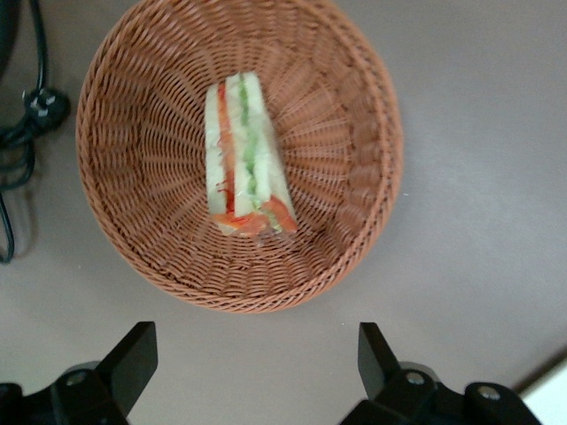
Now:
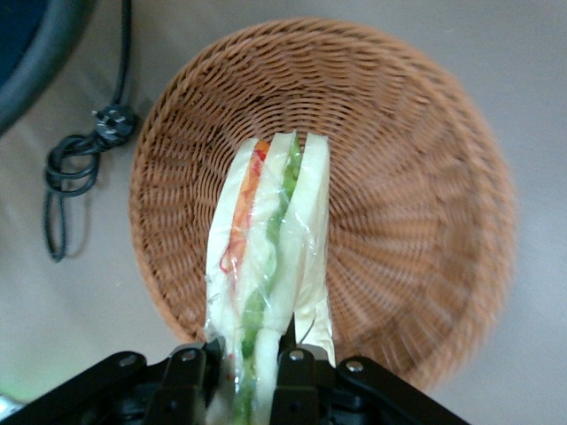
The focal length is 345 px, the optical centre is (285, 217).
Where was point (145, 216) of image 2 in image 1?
[99, 180]
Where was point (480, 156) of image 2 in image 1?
[363, 57]
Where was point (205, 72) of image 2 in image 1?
[131, 33]
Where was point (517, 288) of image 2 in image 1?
[415, 165]
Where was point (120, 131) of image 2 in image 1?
[53, 112]
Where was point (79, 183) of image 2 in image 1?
[15, 175]
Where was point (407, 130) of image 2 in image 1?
[309, 57]
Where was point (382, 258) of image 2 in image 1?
[314, 166]
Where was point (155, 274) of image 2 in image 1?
[120, 230]
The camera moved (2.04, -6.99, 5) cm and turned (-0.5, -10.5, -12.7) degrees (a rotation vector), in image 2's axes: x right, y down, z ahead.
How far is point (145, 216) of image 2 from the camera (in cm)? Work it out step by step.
In image 1: (99, 180)
Lens distortion: small
With the camera's turn undone = (99, 180) rotated by (0.5, 10.5, 12.7) degrees = (185, 149)
Disparity in y = 149 - 216 = -67 px
Pixels from centre = 149 - 217 = -68 px
Depth = (focal length · move down - pixels from centre · move ahead) / disparity = (345 · (-6.99) - (-68) · 5) / (-67) = (-2411.55 - (-340)) / (-67) = -2071.55 / (-67) = 30.9 cm
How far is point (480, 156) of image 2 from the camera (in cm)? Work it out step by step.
In image 1: (363, 57)
Lens distortion: small
With the camera's turn undone = (363, 57) rotated by (0.5, 10.5, 12.7) degrees = (470, 72)
Disparity in y = 72 - 156 = -84 px
Pixels from centre = 72 - 217 = -145 px
Depth = (focal length · move down - pixels from centre · move ahead) / disparity = (345 · (-6.99) - (-145) · 5) / (-84) = (-2411.55 - (-725)) / (-84) = -1686.55 / (-84) = 20.1 cm
